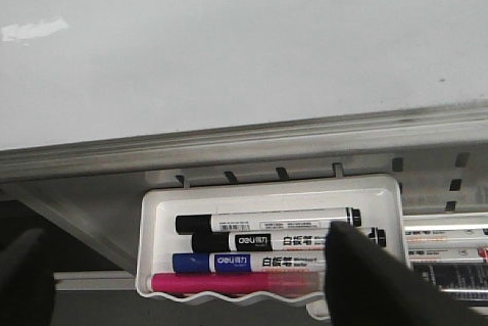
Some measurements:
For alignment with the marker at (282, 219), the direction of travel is right.
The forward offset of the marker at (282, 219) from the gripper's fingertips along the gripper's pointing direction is 9 inches.
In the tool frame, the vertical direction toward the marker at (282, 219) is down.
